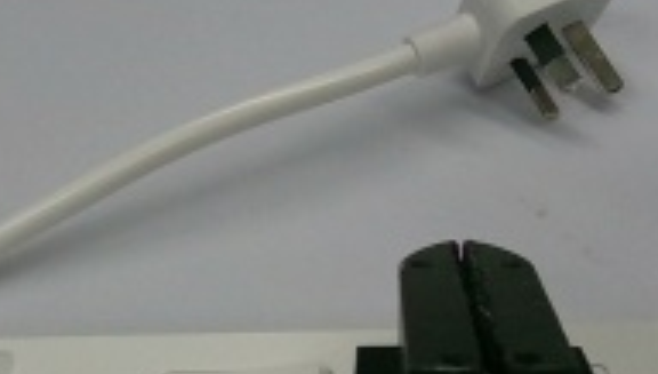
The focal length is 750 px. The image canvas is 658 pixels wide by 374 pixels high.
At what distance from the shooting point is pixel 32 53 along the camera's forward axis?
25.2cm

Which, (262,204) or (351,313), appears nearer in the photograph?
(351,313)

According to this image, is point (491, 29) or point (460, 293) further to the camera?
point (491, 29)

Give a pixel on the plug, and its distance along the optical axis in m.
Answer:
(536, 22), 0.177 m

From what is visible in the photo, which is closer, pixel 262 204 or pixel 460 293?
pixel 460 293

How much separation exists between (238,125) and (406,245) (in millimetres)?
47

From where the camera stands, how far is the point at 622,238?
15.8 cm

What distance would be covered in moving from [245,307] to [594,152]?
91mm

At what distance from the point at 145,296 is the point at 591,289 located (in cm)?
9.8

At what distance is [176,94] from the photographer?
0.22 metres

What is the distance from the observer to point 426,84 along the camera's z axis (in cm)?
20.7

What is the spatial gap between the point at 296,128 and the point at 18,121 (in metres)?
0.08

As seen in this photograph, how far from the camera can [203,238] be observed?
181 millimetres

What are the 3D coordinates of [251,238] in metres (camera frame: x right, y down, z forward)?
(-0.018, 0.012, 0.178)

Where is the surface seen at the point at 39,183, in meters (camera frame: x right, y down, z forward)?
(-0.076, 0.000, 0.206)

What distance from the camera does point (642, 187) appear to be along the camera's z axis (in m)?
0.17

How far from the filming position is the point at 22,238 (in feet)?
0.58

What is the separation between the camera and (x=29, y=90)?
0.24 m
